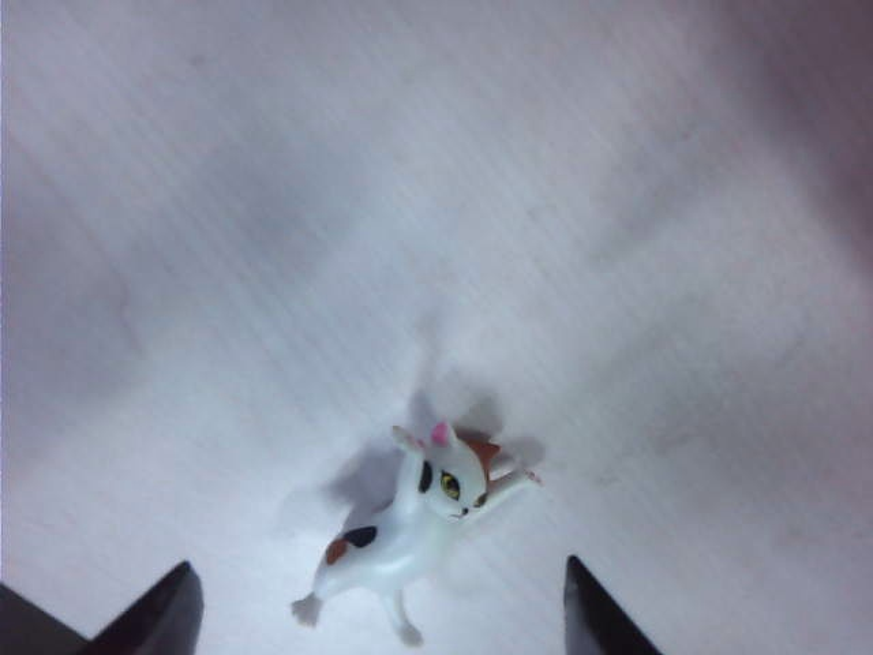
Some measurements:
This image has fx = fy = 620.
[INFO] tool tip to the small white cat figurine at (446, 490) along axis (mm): 35
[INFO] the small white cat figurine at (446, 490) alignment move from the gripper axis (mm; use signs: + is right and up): (9, -20)
